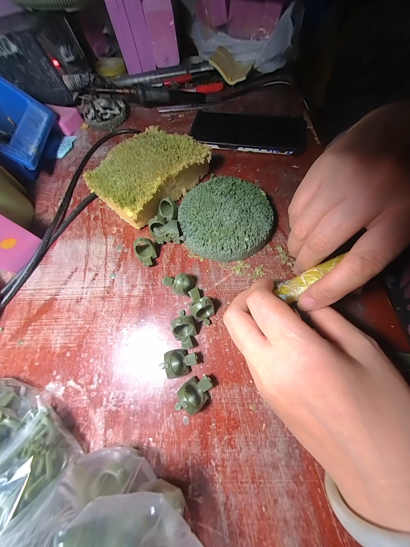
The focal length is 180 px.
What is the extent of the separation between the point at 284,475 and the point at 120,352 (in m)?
0.157

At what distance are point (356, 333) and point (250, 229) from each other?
11.9 centimetres

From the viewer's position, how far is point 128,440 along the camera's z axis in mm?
139

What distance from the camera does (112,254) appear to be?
20.6 centimetres

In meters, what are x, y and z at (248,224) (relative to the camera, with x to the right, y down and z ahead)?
(0.046, -0.051, 0.186)

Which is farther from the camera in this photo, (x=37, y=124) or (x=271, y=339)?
(x=37, y=124)

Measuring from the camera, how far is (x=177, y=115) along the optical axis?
305 mm

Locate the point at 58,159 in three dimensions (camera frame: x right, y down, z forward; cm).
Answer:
(-22.7, -17.7, 27.7)

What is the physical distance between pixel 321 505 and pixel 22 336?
0.279 metres

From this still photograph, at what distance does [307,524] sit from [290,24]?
59.7 centimetres

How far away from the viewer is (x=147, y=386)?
0.501 ft

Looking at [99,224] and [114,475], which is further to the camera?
[99,224]

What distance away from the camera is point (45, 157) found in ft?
0.914

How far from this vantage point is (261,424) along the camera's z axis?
0.453 feet

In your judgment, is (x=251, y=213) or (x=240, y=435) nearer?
(x=240, y=435)

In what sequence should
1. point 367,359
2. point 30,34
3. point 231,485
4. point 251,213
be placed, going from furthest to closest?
point 30,34
point 251,213
point 231,485
point 367,359

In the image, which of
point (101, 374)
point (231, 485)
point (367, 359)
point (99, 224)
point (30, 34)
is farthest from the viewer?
point (30, 34)

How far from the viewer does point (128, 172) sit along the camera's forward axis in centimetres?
19.6

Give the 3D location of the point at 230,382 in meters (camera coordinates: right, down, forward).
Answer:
(0.022, 0.092, 0.150)

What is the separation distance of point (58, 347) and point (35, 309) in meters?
0.053

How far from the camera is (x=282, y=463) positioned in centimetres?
12.9

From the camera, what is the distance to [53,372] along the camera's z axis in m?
0.161

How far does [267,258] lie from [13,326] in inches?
10.61
